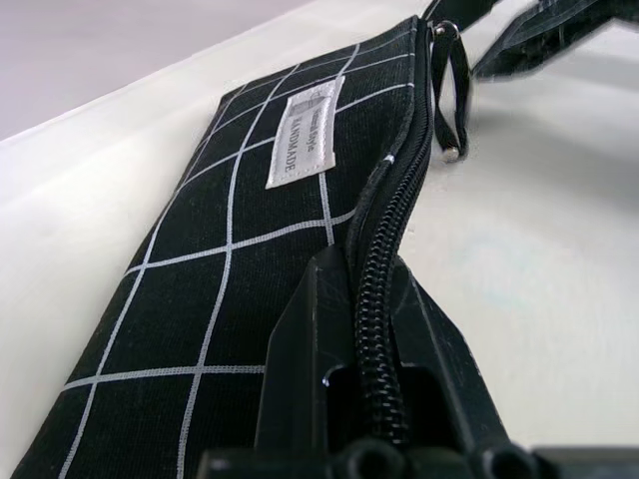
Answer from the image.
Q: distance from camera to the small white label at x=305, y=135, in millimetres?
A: approx. 147 millimetres
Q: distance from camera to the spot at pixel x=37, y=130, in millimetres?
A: approx. 247 millimetres
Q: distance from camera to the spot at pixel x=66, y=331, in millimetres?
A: approx. 144 millimetres
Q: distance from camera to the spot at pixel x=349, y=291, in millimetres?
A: approx. 73 millimetres
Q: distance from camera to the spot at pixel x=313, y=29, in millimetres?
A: approx. 383 millimetres
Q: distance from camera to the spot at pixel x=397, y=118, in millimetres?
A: approx. 118 millimetres
